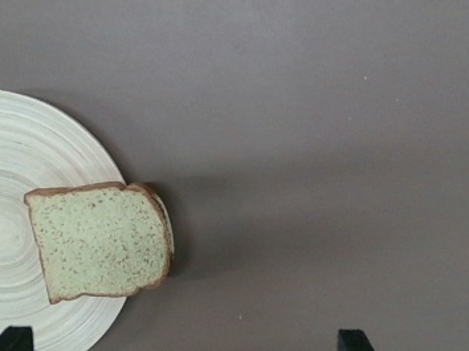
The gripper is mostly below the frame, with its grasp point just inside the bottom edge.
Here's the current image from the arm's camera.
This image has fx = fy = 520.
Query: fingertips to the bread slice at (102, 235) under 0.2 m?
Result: No.
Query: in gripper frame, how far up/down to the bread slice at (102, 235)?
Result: Down by 0.051 m.
